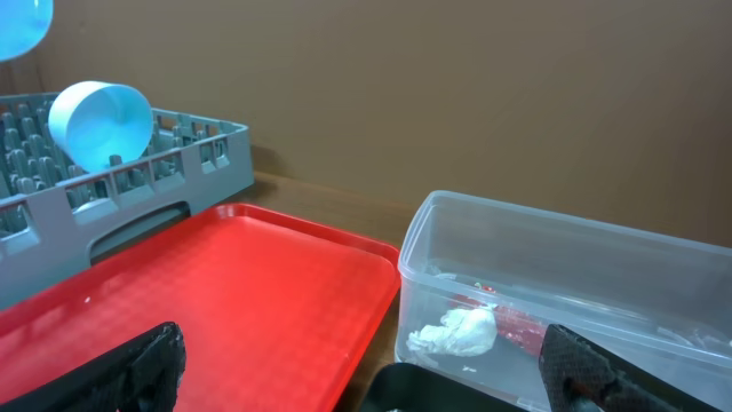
side shift to align with the red serving tray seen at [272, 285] (centimetres; count left as positive): 9.9
remaining end effector advance to the red serving tray (centimetres): 25.6
